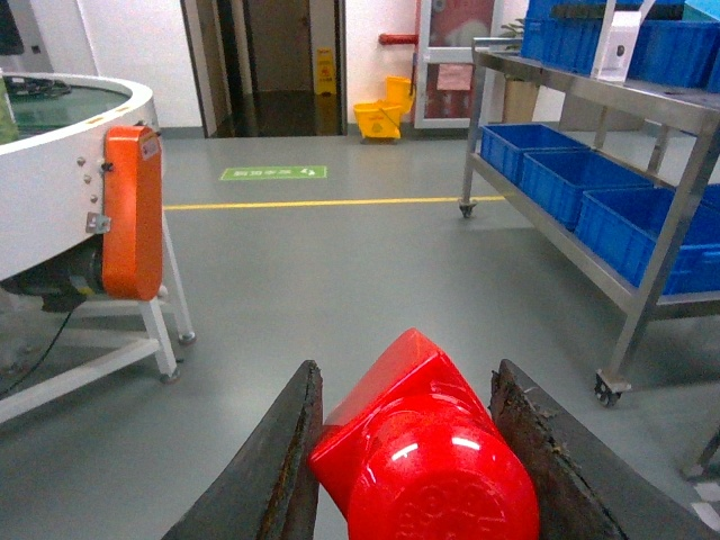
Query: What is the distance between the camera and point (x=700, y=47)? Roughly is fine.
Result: 131 cm.
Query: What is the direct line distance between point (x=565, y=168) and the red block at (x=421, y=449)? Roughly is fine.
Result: 221 cm.
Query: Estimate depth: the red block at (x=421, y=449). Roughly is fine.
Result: 7 cm.
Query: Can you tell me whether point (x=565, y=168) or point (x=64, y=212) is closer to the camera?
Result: Point (x=64, y=212).
